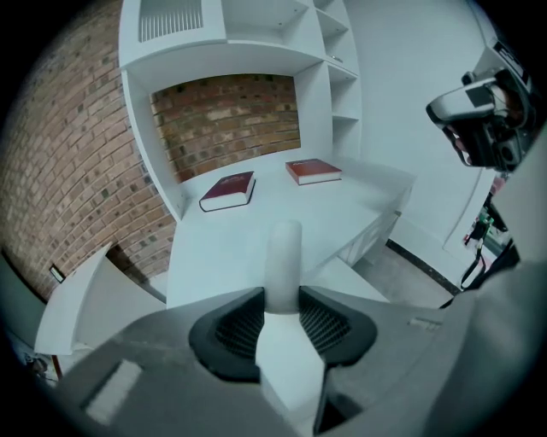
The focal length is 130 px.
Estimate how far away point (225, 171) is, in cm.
56.4
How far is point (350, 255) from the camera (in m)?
0.307
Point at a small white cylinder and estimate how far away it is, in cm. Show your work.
Location: (284, 257)
Edges: (264, 266), (299, 267)
Size in pixels = sqrt((299 - 264)^2 + (267 - 266)^2) = 35 px
Physical size: about 3.3 cm
Depth = focal length * physical size / size in pixels = 130 * 3.3 / 35 = 12.3 cm
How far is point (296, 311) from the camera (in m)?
0.102
